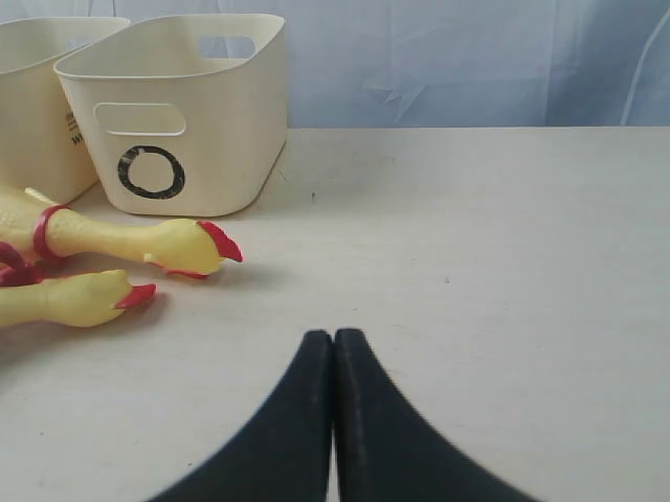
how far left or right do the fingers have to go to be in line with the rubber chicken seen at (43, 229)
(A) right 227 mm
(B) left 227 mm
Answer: (B)
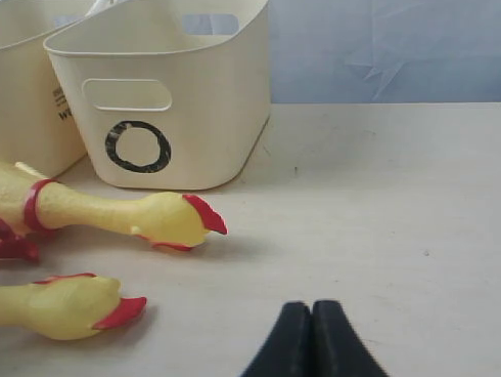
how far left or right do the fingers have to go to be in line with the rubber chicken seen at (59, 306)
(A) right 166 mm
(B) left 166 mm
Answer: (B)
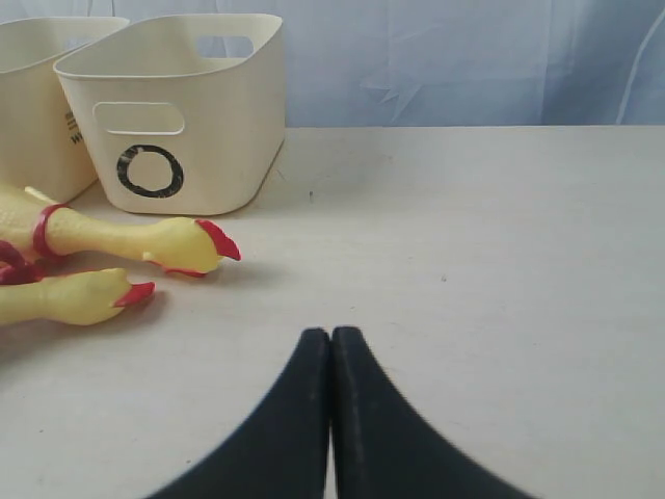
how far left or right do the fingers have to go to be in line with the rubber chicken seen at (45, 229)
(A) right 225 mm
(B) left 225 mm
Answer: (B)
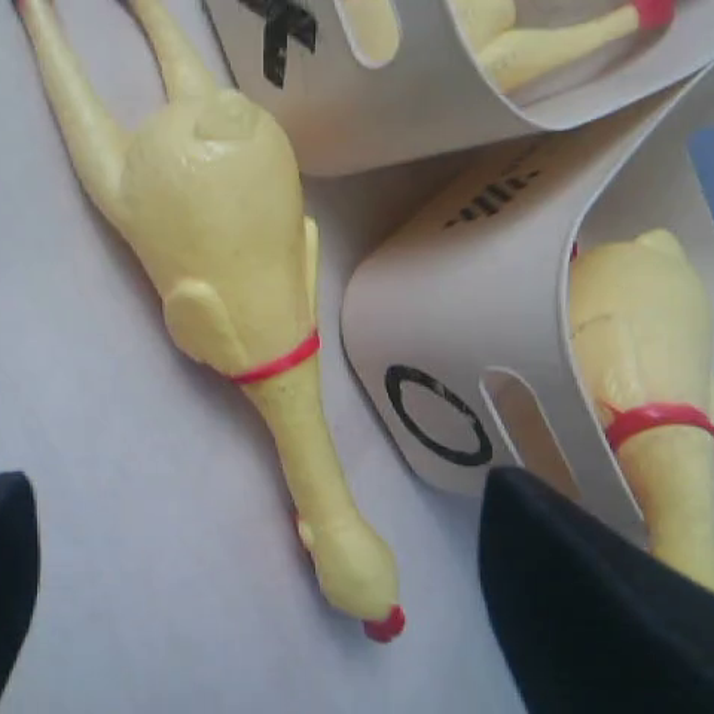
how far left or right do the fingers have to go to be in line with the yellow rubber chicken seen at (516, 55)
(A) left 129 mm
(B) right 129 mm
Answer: (B)
